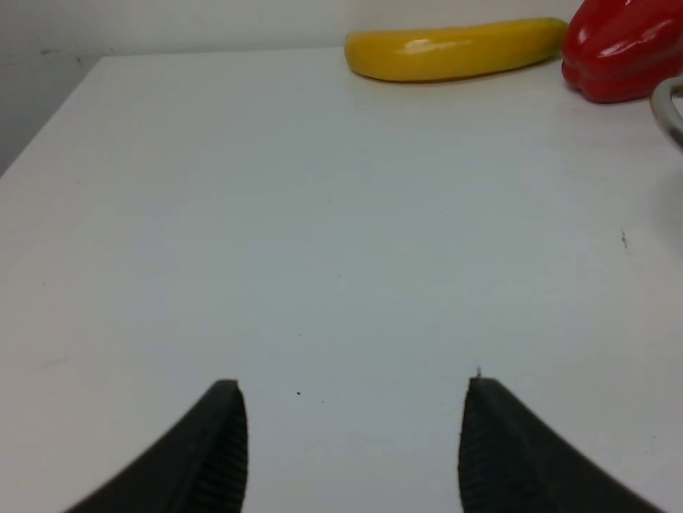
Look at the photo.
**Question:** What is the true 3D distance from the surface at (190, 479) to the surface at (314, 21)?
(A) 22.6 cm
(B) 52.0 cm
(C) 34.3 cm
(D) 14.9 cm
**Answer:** (B) 52.0 cm

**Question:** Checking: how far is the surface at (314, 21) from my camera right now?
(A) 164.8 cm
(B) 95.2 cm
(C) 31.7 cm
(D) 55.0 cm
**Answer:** (D) 55.0 cm

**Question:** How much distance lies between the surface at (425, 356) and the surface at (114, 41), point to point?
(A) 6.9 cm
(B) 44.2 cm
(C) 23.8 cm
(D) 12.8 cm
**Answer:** (B) 44.2 cm

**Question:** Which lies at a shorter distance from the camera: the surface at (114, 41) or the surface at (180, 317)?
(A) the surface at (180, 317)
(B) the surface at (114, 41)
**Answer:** (A) the surface at (180, 317)

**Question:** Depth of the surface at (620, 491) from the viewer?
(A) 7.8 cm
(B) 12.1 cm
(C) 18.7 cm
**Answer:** (A) 7.8 cm

